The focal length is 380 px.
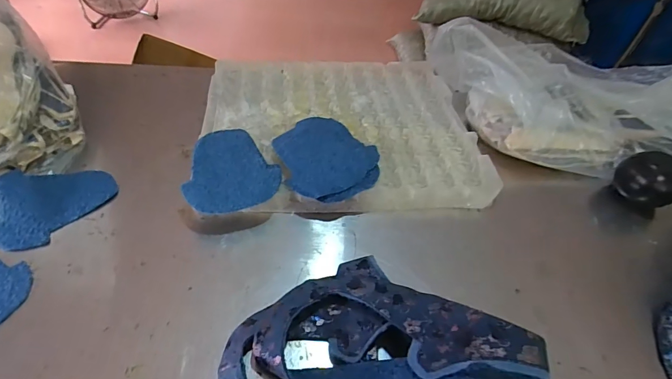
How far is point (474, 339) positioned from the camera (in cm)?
35.0

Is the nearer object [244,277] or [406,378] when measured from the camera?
[406,378]

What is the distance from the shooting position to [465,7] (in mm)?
2390

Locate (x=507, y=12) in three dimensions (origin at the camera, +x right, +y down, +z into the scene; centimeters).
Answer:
(102.8, -106.8, 238.2)

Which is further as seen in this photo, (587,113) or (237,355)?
(587,113)

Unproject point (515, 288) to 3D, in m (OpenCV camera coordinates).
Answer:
(0.219, 0.122, 0.487)

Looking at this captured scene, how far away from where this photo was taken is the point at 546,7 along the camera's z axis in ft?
7.69

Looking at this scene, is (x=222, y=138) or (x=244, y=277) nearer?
(x=244, y=277)

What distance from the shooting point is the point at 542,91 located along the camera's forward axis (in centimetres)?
70.7

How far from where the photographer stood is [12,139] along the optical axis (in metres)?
0.49

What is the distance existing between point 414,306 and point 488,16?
2474 millimetres

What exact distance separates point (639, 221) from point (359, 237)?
17.96 inches

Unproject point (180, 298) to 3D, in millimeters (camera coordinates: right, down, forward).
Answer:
(-182, 126, 430)

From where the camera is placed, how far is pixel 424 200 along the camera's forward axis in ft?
1.85

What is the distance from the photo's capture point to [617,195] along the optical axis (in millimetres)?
642

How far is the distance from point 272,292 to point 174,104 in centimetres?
44.2

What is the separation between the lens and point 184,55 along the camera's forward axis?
1985 millimetres

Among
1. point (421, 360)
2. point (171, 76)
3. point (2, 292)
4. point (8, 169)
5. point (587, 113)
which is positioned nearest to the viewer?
point (421, 360)

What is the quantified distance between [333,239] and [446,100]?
0.39 m

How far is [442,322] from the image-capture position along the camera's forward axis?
378 mm

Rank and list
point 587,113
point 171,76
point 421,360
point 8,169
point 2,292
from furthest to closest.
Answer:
point 171,76, point 587,113, point 8,169, point 2,292, point 421,360

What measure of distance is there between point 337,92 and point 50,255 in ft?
1.73

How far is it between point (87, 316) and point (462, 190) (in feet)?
1.66
